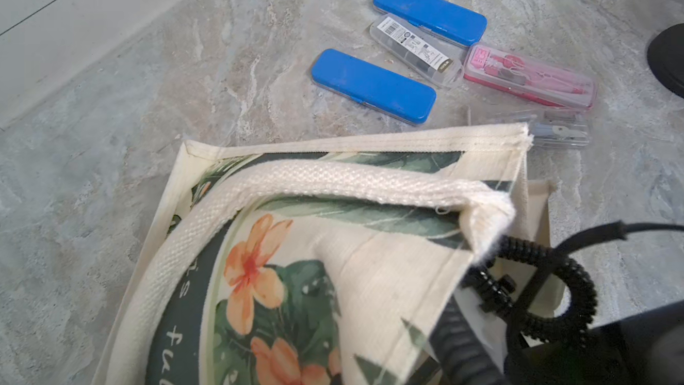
Operator: For a two-finger grasp, how wide is the blue case located at (403, 98)?
Robot: About 5.3 centimetres.
Operator: Across, is the pink case located at (541, 83) bigger than 2.3 centimetres? (Y/N)
Robot: Y.
Operator: Tell me the distance between the blue case located at (403, 98) and the pink case located at (541, 83).
Robot: About 16.9 centimetres.
Operator: I'd like the real length of the pink case located at (541, 83), please.
Robot: About 15.7 centimetres.
Operator: Compute the real length of the blue case located at (403, 98).
Robot: About 16.1 centimetres.
